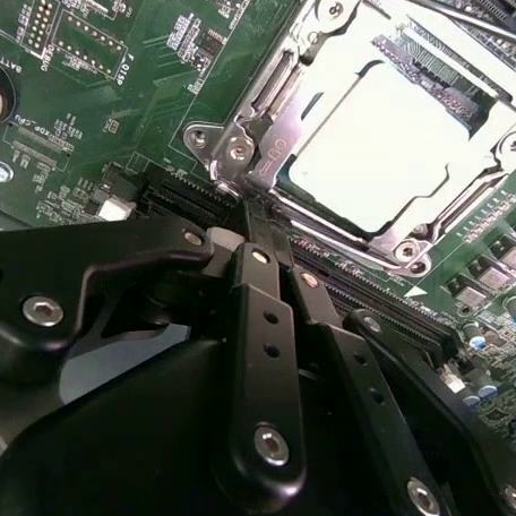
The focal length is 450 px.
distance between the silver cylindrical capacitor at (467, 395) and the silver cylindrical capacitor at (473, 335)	38 millimeters
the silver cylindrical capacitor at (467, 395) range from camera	196 millimeters
